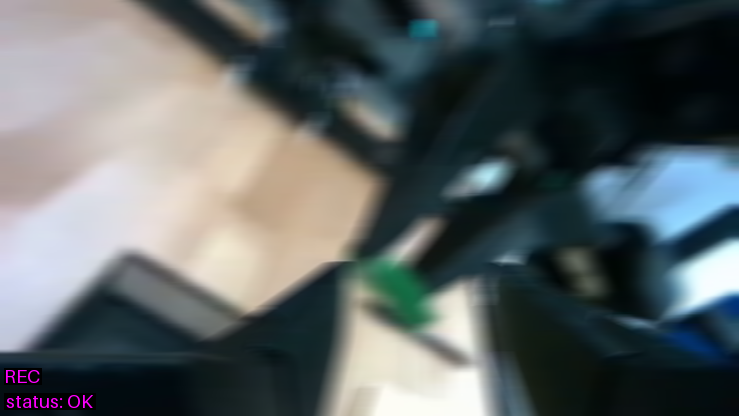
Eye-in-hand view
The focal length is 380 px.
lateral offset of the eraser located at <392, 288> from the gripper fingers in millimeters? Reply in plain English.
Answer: Should be 3 mm to the left.
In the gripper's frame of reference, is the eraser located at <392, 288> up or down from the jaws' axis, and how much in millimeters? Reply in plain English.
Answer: You need 10 mm down.
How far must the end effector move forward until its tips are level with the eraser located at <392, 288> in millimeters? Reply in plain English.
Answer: Close to 11 mm.
